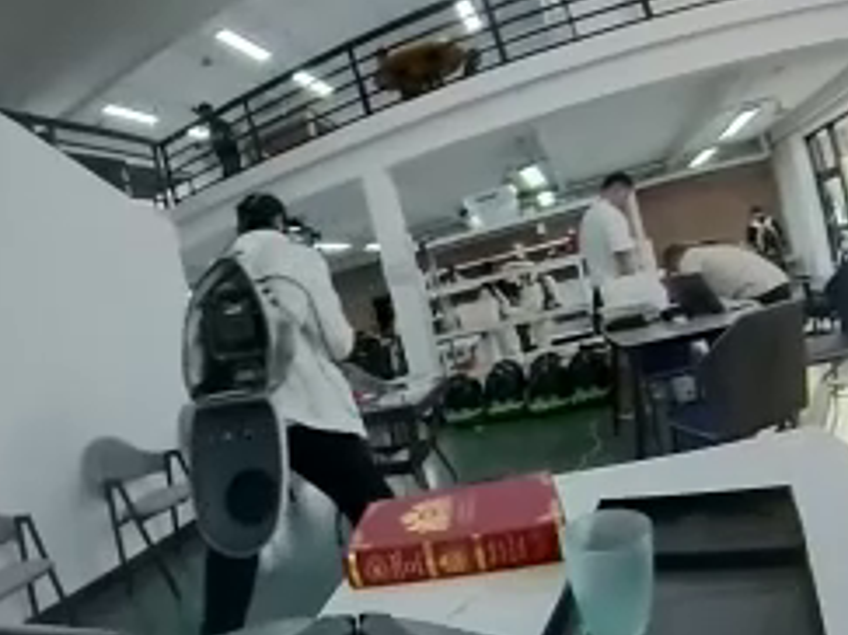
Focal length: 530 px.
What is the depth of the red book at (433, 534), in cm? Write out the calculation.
True size: about 25.4 cm
Edge pixels: (350, 546), (561, 516)
Size in the image = sqrt((561 - 350)^2 + (546 - 516)^2) = 213 px
Distance from the camera = focal length * true size / size in the image = 530 * 25.4 / 213 = 63.2 cm
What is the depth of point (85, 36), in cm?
459.1
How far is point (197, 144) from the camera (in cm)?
522.1
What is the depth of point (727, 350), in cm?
137.1
